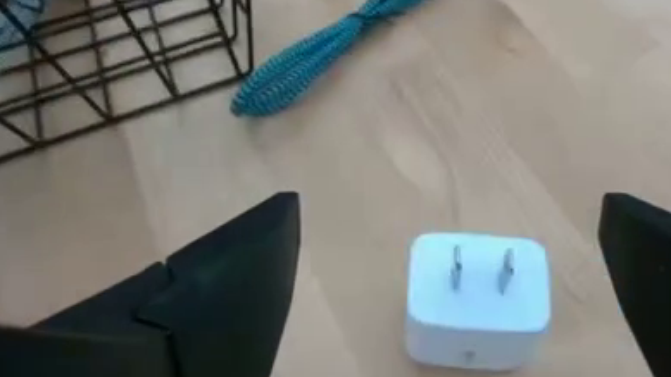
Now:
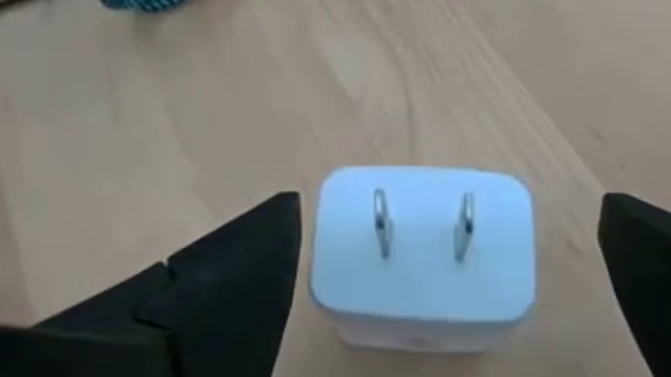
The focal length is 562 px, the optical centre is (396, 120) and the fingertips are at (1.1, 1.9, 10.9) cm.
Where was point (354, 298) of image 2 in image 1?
[435, 315]
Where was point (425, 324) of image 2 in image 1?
[478, 333]
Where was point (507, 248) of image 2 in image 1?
[533, 284]
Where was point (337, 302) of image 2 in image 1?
[425, 318]
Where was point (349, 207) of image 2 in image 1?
[433, 258]
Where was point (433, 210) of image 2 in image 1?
[486, 259]
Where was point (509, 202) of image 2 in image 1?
[534, 255]
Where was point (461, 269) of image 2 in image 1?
[503, 298]
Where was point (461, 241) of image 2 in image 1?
[504, 280]
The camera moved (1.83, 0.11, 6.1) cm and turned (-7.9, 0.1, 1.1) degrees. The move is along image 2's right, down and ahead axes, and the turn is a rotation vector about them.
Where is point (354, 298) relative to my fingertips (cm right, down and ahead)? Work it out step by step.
Match in image 1: (435, 315)
Lens distortion: small
Without the rotation = (435, 315) rotated by (7.9, -0.1, -1.1) degrees = (435, 231)
Disparity in x = 435 - 354 = 81 px
Pixels from centre = 435 - 396 = 39 px
Depth = (focal length * move right - pixels from centre * move ahead) / disparity = (562 * 1.83 - 39 * 6.1) / 81 = (1028.46 - 237.9) / 81 = 790.56 / 81 = 9.8 cm
Right of the camera = (x - centre x) * depth / focal length = (354 - 396) * 9.8 / 562 = -0.7 cm
Down from the camera = (y - centre y) * depth / focal length = (298 - 120) * 9.8 / 562 = 3.1 cm
From the fingertips = (right, down, depth) - fingertips = (-0.7, 3.1, 9.8) - (1.1, 1.9, 10.9) = (-1.8, 1.2, -1.1) cm
Between the fingers? yes
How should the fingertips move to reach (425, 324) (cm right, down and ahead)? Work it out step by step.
Match in image 1: (478, 333)
Lens distortion: small
Without the rotation = (478, 333) rotated by (7.9, -0.1, -1.1) degrees = (477, 247)
Disparity in y = 247 - 324 = -77 px
Pixels from centre = 247 - 120 = 127 px
Depth = (focal length * move down - pixels from centre * move ahead) / disparity = (562 * 0.11 - 127 * 6.1) / (-77) = (61.82 - 774.7) / (-77) = -712.88 / (-77) = 9.3 cm
Right of the camera = (x - centre x) * depth / focal length = (425 - 396) * 9.3 / 562 = 0.5 cm
Down from the camera = (y - centre y) * depth / focal length = (324 - 120) * 9.3 / 562 = 3.4 cm
From the fingertips = (right, down, depth) - fingertips = (0.5, 3.4, 9.3) - (1.1, 1.9, 10.9) = (-0.6, 1.5, -1.6) cm
Between the fingers? yes
